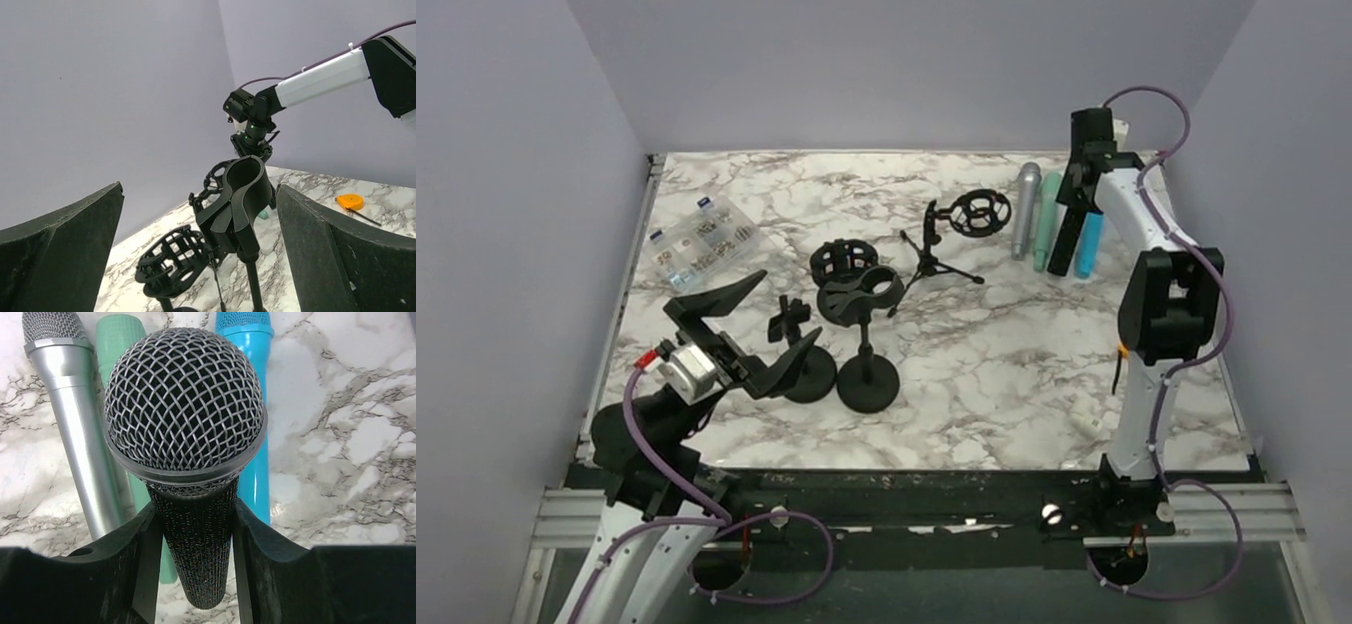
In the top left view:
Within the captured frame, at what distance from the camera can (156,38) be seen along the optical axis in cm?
79.3

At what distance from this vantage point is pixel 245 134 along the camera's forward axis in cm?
66.7

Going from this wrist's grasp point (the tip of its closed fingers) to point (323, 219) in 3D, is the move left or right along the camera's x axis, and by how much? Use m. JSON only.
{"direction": "right", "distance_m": 0.047}

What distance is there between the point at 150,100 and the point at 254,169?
2.009ft

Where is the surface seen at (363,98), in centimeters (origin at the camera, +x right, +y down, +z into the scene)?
(45.4, -17.9, 74.3)

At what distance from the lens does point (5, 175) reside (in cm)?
57.7

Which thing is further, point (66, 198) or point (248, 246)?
point (66, 198)

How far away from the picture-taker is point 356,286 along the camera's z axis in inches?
2.73

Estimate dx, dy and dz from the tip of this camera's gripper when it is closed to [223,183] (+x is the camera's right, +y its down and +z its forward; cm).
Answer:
(2.1, 0.5, 10.5)

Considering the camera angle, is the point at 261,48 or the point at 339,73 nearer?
the point at 339,73

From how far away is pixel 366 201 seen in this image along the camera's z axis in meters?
0.70

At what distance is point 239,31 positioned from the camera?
0.95m

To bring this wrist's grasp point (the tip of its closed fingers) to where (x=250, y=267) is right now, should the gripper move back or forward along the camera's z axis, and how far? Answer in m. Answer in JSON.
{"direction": "forward", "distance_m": 0.124}

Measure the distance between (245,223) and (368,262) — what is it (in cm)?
14.9

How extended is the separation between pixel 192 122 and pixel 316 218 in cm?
85.4

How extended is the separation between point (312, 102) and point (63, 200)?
815 mm

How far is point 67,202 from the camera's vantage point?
2.212 feet

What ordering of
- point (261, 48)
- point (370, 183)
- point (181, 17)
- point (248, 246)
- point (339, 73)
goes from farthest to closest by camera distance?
point (261, 48), point (181, 17), point (370, 183), point (339, 73), point (248, 246)

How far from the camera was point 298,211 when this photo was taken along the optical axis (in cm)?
11.4

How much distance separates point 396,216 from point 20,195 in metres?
0.91

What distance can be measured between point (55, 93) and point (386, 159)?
942 mm

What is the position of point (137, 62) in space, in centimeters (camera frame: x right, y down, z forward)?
(-21.6, -29.2, 76.3)

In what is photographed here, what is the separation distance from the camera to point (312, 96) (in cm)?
49.3

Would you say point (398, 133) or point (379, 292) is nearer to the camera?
point (379, 292)

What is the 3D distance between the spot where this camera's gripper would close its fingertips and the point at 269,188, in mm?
133

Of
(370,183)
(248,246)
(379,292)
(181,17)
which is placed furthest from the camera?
(181,17)

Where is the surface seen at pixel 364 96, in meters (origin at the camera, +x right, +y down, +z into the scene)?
(0.455, -0.183, 0.738)
